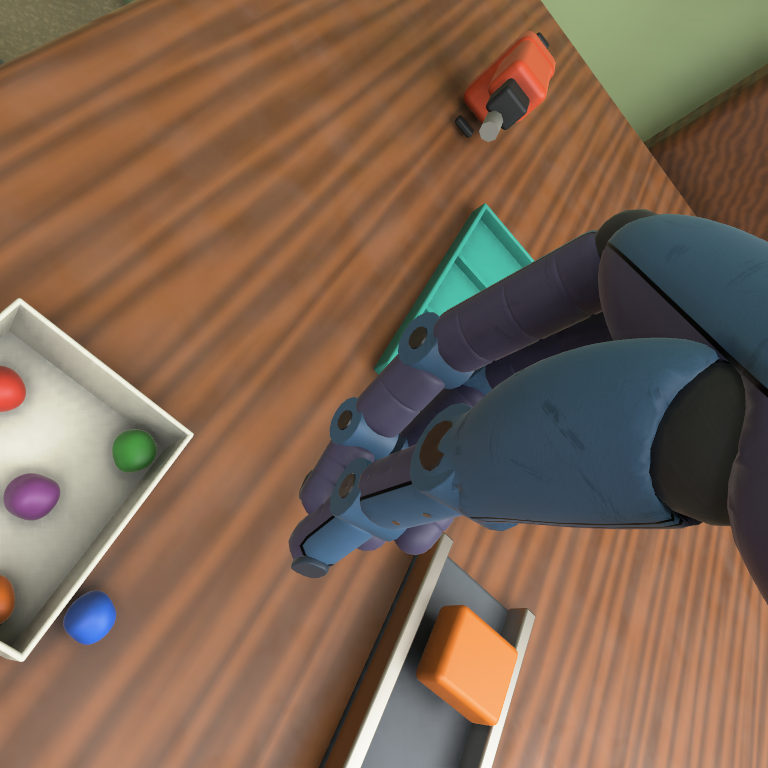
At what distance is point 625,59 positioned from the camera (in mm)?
1073

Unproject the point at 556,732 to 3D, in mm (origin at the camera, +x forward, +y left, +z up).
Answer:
(494, -137, -276)

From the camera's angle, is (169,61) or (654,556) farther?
(654,556)

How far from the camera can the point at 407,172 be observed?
590 millimetres

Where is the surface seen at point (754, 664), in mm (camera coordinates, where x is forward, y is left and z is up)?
(709, -421, -319)

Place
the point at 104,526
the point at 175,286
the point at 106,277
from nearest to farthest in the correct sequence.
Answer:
the point at 104,526 → the point at 106,277 → the point at 175,286

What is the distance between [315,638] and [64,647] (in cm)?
14.5

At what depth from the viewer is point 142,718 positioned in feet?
1.06

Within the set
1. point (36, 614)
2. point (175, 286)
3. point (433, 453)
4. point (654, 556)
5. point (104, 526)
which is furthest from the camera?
point (654, 556)

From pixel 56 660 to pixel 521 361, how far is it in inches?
11.08

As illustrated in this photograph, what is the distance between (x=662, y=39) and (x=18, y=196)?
105.3 centimetres

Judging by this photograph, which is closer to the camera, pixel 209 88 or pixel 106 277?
pixel 106 277

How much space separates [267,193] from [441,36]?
0.36 m

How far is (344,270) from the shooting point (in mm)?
503

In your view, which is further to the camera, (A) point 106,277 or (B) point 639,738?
(B) point 639,738

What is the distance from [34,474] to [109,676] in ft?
0.36

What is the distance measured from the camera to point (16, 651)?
26.6cm

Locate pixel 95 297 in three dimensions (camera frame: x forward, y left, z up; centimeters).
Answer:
(37.3, 17.2, 5.2)

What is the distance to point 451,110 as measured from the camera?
66.7 cm

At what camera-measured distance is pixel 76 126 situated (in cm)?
39.8

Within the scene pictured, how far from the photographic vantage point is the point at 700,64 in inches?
40.64

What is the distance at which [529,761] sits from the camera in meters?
0.47

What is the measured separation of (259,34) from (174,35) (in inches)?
3.26
